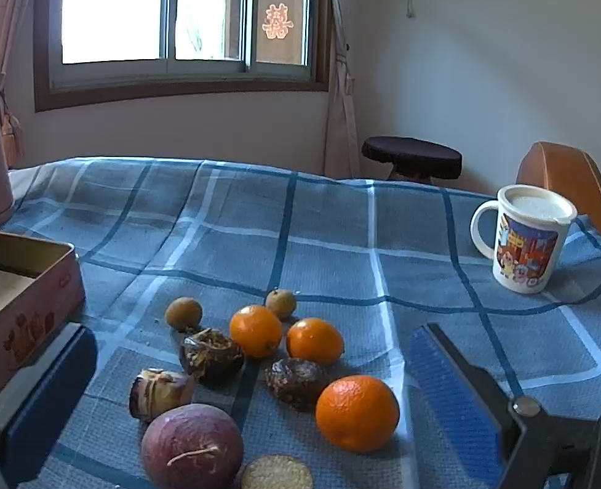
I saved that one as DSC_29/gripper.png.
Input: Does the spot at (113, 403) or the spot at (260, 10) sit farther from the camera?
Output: spot at (260, 10)
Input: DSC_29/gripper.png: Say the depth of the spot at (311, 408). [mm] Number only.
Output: 222
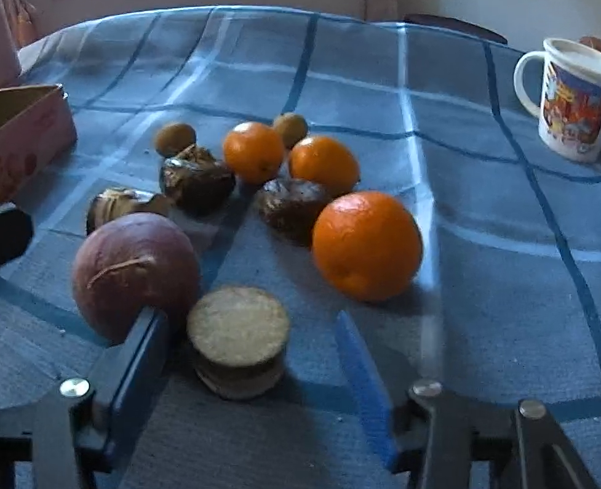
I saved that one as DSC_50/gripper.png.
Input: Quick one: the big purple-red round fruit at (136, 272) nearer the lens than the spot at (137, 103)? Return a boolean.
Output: true
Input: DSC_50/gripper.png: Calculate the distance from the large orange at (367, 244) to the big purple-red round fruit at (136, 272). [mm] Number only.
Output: 83
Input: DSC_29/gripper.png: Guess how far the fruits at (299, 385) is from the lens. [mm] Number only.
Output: 216
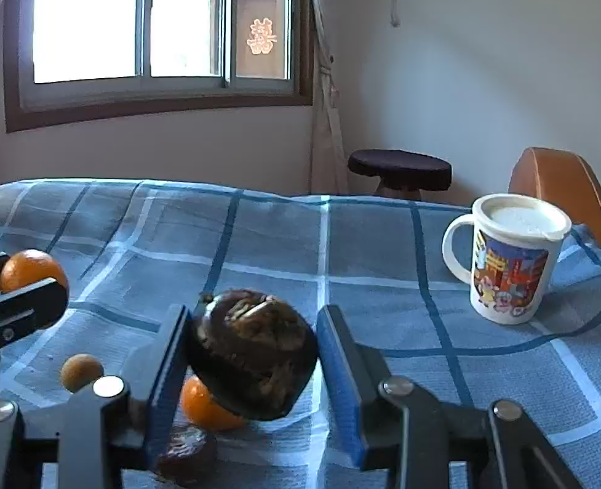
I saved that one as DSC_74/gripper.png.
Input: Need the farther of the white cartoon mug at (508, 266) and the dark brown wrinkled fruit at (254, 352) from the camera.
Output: white cartoon mug
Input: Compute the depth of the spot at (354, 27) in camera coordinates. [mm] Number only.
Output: 2313
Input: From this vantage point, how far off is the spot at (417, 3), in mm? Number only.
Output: 2021
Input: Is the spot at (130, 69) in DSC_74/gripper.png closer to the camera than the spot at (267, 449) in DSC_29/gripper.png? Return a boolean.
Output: false
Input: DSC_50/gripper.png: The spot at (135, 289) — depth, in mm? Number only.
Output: 108
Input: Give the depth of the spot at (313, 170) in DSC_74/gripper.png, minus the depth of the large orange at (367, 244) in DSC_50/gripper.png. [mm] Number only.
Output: 2405
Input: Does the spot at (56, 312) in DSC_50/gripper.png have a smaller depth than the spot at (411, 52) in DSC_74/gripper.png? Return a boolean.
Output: true
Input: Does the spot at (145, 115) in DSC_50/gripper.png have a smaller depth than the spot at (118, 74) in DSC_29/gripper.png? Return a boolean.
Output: true
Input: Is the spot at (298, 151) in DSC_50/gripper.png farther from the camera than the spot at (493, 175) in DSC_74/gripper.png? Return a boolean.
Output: false
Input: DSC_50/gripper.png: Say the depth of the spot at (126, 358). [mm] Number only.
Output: 76
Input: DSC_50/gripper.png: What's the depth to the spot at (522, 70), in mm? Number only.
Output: 309
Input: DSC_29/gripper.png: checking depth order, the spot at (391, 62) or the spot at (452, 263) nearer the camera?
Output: spot at (452, 263)
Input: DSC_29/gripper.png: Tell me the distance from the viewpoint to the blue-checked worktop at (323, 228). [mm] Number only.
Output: 448
